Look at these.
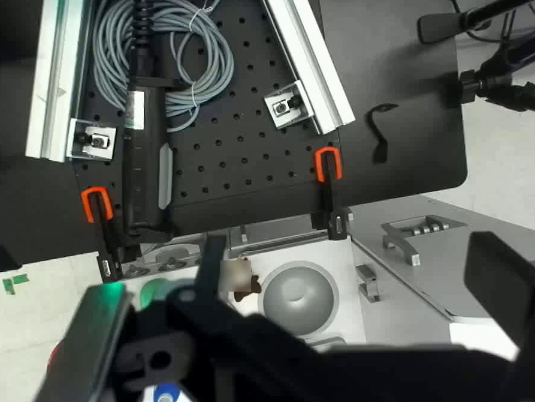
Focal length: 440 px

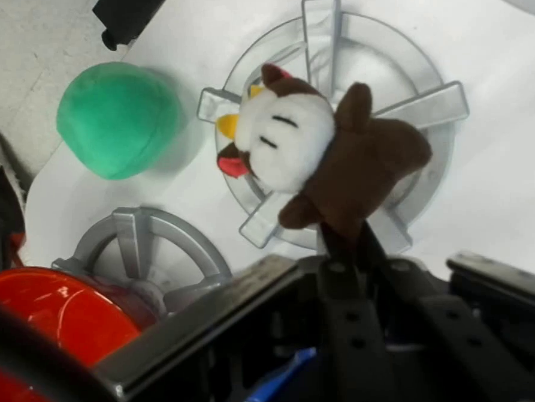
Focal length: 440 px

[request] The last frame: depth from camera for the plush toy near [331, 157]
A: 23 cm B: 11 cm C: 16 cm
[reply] C
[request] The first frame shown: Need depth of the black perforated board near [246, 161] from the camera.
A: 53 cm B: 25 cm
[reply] A
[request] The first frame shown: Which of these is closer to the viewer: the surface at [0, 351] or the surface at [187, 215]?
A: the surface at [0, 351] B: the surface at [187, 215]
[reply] B
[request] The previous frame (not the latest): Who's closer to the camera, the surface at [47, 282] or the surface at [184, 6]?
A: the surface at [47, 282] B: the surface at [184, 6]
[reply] B
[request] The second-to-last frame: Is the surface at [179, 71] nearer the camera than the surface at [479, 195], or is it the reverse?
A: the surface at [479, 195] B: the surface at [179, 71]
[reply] B
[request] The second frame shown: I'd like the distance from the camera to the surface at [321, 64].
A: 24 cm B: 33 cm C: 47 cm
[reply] A
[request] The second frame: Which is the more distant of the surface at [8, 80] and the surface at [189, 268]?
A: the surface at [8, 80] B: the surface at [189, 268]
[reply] A
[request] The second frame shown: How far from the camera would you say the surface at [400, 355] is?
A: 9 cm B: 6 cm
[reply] A
